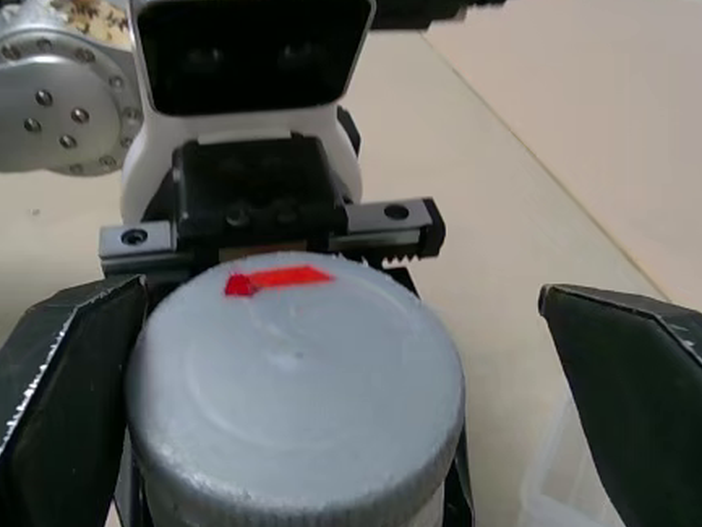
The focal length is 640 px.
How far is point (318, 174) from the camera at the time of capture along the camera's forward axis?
14.5 cm

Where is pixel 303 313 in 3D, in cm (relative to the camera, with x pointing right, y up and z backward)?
(-0.7, -0.8, -9.7)

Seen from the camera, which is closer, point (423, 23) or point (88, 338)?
point (88, 338)

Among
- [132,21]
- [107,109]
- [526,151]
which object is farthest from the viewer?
[526,151]

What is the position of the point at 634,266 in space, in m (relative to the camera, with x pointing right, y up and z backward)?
(0.180, -0.002, -0.426)

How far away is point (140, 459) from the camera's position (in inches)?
3.16

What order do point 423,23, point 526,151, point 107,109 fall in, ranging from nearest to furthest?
point 423,23 → point 107,109 → point 526,151

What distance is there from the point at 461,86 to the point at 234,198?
1.609ft

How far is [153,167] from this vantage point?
0.493 ft

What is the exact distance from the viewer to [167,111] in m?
0.127

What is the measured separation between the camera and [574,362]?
9.7 cm

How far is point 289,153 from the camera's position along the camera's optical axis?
148 millimetres

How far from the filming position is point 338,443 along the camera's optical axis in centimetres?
8.0

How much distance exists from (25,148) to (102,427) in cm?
17.3

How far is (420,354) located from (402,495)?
0.022m

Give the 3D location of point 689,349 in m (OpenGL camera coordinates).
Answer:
(0.037, -0.009, -0.074)

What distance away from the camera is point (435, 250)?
0.154m

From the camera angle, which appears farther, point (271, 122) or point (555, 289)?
point (271, 122)

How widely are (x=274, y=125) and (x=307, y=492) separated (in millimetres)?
94

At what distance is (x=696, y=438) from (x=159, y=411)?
0.062m

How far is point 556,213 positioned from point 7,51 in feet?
1.206

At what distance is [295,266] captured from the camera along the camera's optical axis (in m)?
0.108

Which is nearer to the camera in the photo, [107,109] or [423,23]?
[423,23]
